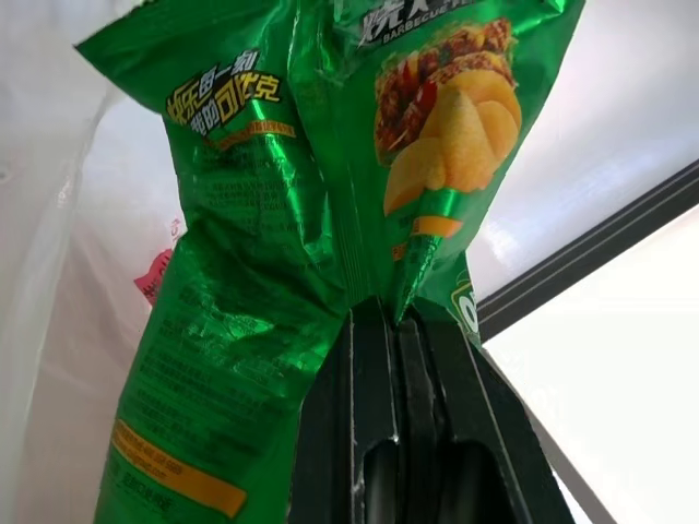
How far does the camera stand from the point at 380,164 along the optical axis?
0.097 metres

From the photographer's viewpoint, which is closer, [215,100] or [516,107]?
[516,107]

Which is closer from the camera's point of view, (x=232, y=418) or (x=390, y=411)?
(x=390, y=411)

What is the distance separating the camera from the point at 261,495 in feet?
0.377

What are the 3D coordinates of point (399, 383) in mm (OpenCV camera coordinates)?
(9, 20, 69)

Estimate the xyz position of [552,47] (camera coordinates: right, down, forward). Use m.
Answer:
(0.043, -0.045, 0.089)

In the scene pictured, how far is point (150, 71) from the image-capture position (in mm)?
132

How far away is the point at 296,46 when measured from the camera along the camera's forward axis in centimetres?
12.1

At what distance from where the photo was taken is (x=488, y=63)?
3.28 inches

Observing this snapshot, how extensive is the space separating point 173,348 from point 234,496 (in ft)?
0.144

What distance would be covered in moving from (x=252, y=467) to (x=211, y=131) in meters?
0.097

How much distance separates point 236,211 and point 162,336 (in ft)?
0.140

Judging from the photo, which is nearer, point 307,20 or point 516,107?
point 516,107

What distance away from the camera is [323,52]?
0.390ft

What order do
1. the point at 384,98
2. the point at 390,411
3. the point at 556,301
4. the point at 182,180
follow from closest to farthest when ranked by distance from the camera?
the point at 390,411
the point at 384,98
the point at 182,180
the point at 556,301

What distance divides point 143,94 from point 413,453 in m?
0.134

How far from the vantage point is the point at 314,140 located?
12.0 cm

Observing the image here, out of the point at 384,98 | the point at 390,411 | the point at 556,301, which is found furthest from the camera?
the point at 556,301

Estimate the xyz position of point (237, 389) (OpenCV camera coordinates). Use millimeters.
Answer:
(-29, 34, 116)

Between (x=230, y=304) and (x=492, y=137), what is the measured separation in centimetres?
8.3

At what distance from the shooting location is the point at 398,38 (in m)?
0.099

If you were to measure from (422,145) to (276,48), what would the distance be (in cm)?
6.4

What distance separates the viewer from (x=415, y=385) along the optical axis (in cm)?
6.8
